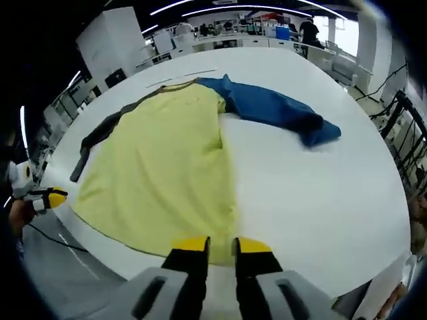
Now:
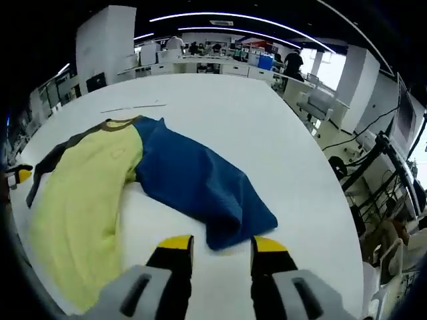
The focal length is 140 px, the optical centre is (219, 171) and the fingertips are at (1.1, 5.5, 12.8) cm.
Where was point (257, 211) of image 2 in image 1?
[326, 123]
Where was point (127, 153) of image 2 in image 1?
[205, 97]
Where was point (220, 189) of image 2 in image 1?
[299, 108]
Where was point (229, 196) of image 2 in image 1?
[307, 109]
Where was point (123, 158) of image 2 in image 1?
[202, 100]
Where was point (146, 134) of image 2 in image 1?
[215, 85]
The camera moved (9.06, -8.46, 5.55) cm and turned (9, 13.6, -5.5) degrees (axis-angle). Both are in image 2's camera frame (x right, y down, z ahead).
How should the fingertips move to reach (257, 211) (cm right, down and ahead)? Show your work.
In image 1: (326, 123)
Lens distortion: too large to triangulate
Depth ≈ 16.9 cm
Right of the camera ≈ 4.9 cm
Down from the camera ≈ 5.1 cm
From the fingertips = (right, down, depth) - fingertips = (4.9, 5.1, 16.9) - (1.1, 5.5, 12.8) = (3.8, -0.4, 4.1) cm
Between the fingers? no
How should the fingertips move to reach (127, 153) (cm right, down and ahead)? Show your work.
In image 1: (205, 97)
Lens distortion: too large to triangulate
Depth ≈ 21.9 cm
Right of the camera ≈ -17.0 cm
Down from the camera ≈ -3.3 cm
From the fingertips = (right, down, depth) - fingertips = (-17.0, -3.3, 21.9) - (1.1, 5.5, 12.8) = (-18.1, -8.8, 9.1) cm
Between the fingers? no
